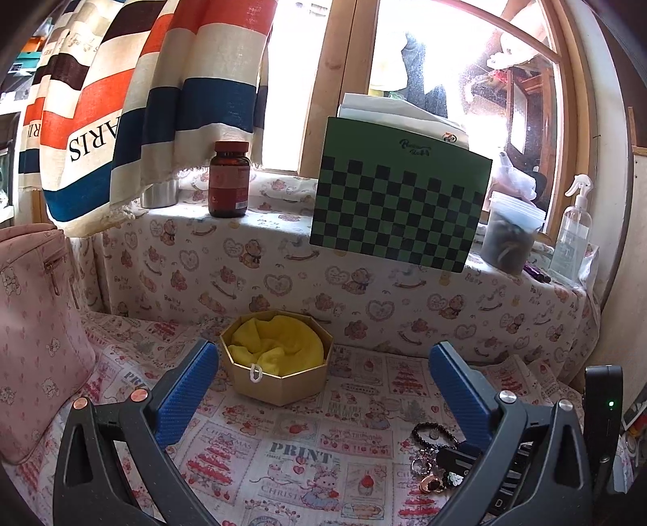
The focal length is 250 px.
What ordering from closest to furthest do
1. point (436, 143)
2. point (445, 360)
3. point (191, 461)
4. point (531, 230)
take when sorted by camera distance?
1. point (445, 360)
2. point (191, 461)
3. point (436, 143)
4. point (531, 230)

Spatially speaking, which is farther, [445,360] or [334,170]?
[334,170]

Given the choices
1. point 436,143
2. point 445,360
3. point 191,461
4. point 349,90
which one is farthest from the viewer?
point 349,90

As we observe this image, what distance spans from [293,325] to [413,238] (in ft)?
0.578

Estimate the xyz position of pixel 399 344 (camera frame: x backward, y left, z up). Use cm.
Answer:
(-32.7, -10.9, -10.4)

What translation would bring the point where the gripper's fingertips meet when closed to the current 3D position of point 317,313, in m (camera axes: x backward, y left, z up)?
(-0.189, 0.006, -0.021)

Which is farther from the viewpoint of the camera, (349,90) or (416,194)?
(349,90)

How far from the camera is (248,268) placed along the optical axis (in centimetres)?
30.5

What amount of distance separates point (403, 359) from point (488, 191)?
0.364m

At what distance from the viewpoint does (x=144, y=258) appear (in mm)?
320

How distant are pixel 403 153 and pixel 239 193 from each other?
0.206 meters

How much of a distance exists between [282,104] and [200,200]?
0.234m

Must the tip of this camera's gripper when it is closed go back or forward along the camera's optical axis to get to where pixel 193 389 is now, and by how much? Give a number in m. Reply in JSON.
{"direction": "back", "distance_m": 0.052}

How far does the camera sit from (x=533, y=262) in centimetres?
35.3

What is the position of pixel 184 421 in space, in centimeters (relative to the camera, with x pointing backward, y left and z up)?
(-6.8, 5.0, -5.5)

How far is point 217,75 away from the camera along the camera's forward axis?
0.646ft

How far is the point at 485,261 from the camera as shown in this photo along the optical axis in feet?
1.025

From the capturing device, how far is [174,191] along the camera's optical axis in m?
0.349

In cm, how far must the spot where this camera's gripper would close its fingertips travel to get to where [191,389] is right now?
7.4

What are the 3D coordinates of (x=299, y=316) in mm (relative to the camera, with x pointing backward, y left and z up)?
(-316, 30, -60)

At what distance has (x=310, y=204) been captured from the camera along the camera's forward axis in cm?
37.0

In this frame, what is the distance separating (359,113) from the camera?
8.90 inches

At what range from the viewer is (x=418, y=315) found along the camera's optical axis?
11.96 inches

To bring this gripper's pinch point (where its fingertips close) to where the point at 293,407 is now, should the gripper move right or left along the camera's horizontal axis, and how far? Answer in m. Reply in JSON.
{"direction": "left", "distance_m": 0.029}

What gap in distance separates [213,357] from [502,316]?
0.367m

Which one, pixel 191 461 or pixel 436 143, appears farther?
pixel 436 143

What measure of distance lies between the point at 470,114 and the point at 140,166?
3.566 feet
